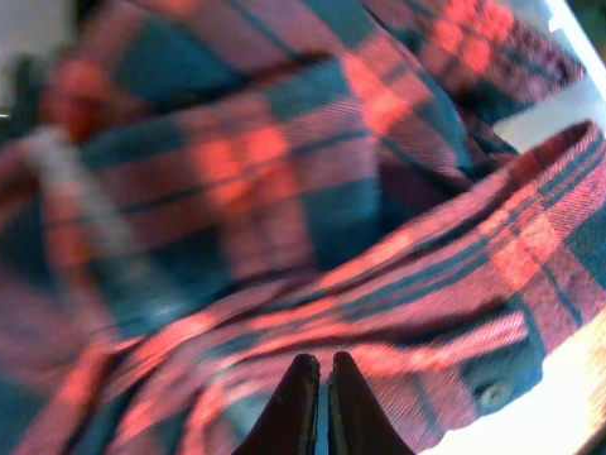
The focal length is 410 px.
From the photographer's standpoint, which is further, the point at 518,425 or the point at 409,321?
the point at 518,425

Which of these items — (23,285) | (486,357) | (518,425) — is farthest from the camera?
(518,425)

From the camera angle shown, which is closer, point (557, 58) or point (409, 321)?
point (409, 321)

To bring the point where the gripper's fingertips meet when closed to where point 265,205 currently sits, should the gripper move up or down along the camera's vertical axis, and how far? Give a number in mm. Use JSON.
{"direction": "up", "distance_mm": 41}

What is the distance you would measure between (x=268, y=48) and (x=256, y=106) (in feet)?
0.070

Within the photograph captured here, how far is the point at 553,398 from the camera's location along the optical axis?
0.318 meters

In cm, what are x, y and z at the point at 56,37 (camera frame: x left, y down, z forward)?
(13.6, -10.5, 22.8)

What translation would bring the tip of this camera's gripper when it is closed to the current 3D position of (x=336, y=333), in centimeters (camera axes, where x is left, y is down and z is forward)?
(-0.8, -0.1, 3.1)

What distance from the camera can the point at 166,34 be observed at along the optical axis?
0.139 meters

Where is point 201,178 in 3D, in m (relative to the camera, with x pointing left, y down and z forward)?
(0.034, -0.016, 0.137)

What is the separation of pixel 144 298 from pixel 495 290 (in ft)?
0.371

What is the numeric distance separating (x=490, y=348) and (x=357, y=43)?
0.356ft

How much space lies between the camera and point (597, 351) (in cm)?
32.2

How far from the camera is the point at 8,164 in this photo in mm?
148

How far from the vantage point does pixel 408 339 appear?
0.123 m

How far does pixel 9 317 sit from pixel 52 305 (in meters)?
0.016

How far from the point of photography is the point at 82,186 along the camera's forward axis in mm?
140

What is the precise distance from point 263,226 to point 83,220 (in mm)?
62

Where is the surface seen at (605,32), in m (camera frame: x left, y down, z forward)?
(-0.227, -0.147, 0.298)

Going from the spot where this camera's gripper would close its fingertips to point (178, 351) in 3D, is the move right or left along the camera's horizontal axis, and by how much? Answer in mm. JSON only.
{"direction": "left", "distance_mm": 43}

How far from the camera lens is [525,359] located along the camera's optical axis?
12.2 cm

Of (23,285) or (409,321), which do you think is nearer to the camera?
(409,321)

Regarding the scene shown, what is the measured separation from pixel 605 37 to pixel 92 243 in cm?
37.0

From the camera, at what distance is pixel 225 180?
0.137m

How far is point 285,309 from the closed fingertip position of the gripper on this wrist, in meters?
0.034

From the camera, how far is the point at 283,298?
129 mm

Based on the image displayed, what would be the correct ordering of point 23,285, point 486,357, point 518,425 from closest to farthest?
point 486,357 → point 23,285 → point 518,425
